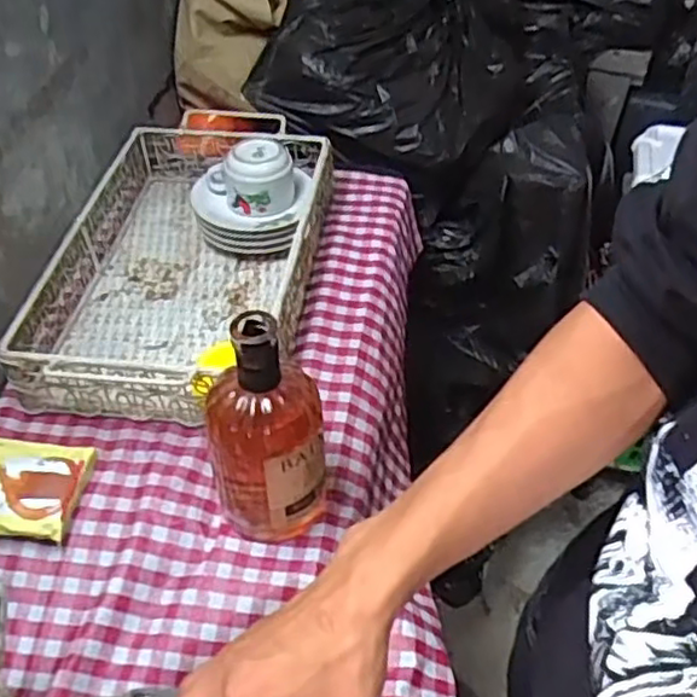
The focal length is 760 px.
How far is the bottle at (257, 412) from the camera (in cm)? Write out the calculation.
Endpoints: (246, 311), (283, 541)
Real span ≈ 18.4 cm
Span in the image = √((283 − 246)² + (541 − 311)²) = 233 px
Depth = focal length × real span / span in the image = 760 × 18.4 / 233 = 60.0 cm
